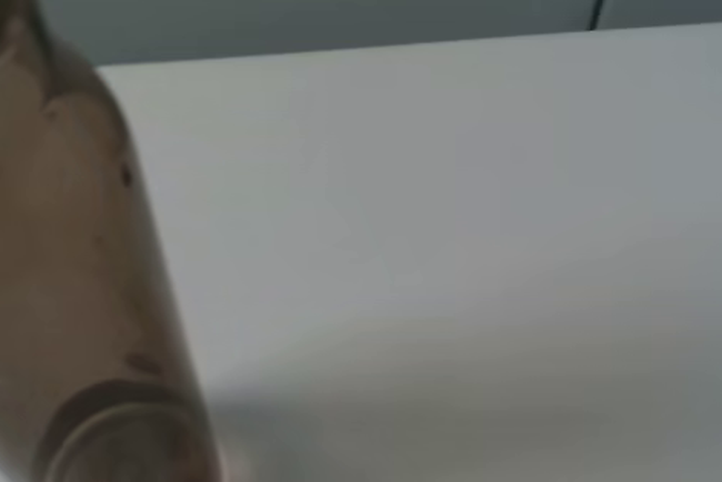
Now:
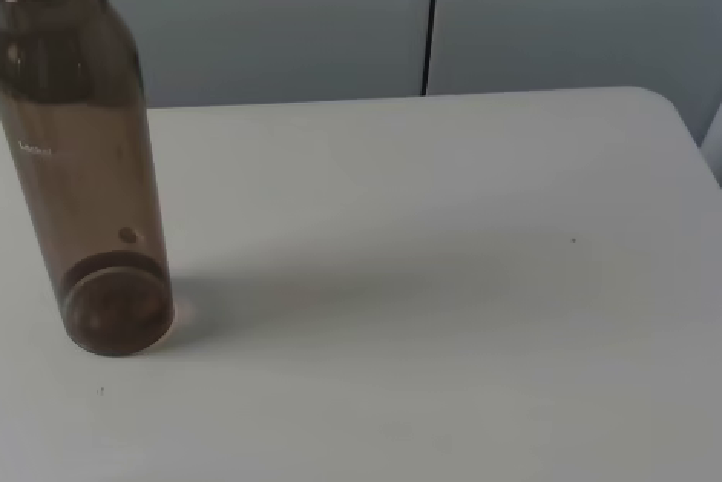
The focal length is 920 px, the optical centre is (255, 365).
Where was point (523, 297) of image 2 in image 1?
out of view
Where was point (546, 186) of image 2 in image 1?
out of view
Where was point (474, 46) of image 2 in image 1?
out of view
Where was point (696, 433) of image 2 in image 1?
out of view
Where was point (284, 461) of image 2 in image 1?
out of view
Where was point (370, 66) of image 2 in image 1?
out of view
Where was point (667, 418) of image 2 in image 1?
out of view
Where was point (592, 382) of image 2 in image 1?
out of view
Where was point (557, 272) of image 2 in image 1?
out of view
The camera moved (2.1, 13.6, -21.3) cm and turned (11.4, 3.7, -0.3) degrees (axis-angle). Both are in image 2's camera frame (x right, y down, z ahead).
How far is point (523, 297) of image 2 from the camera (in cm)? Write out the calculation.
In image 1: out of view, so can't triangulate
Estimated depth: about 52.7 cm
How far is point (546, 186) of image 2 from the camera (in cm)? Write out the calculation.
In image 1: out of view, so can't triangulate
Estimated depth: about 59.2 cm
